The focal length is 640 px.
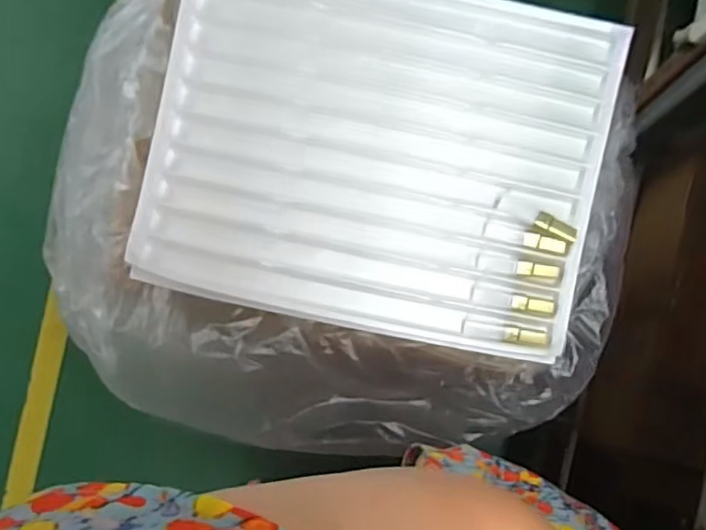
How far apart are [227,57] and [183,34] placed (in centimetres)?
4.3

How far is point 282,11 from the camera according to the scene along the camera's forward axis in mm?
641

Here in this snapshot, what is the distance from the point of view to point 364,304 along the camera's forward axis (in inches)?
23.86

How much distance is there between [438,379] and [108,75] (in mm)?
449

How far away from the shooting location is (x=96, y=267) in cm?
66.7

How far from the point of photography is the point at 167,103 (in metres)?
0.622

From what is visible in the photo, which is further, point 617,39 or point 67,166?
point 67,166

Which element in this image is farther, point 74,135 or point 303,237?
point 74,135

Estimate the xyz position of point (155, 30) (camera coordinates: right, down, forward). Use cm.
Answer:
(-19.6, -22.4, 67.7)

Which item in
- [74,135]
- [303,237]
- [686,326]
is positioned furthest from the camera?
[686,326]

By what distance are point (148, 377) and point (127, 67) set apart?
30.7 cm

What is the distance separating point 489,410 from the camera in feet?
2.030

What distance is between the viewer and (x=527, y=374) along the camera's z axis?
2.019 feet

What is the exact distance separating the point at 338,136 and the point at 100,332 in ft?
1.005

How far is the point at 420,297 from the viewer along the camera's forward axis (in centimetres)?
60.1

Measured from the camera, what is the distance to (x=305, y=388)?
64.3cm

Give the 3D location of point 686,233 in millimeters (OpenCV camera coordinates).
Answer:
(409, -33, 811)

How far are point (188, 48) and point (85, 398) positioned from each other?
68.3cm

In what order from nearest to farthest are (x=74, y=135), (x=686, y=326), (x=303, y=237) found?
(x=303, y=237) → (x=74, y=135) → (x=686, y=326)

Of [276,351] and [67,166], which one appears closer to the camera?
[276,351]

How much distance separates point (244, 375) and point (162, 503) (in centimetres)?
43.7

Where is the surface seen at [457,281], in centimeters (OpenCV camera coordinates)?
(9.5, 1.9, 60.3)

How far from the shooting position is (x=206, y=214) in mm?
611
